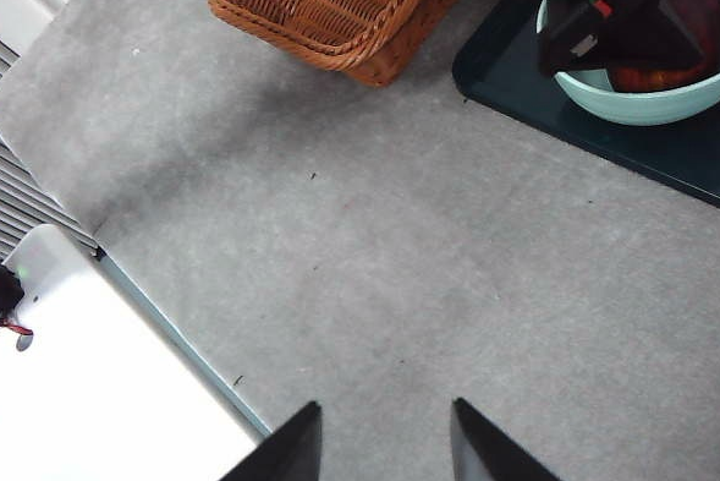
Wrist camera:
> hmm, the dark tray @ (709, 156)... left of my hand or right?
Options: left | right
right
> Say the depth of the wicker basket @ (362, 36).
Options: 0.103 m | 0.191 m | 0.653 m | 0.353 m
0.353 m
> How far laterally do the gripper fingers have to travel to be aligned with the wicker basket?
left: 0.014 m
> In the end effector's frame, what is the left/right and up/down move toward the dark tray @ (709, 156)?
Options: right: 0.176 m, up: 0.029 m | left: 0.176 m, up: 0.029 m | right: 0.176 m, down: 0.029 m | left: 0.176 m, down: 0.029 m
right: 0.176 m, up: 0.029 m
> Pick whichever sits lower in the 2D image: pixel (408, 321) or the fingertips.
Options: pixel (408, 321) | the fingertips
the fingertips
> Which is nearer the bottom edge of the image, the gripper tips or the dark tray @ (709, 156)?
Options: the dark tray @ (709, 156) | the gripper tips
the gripper tips
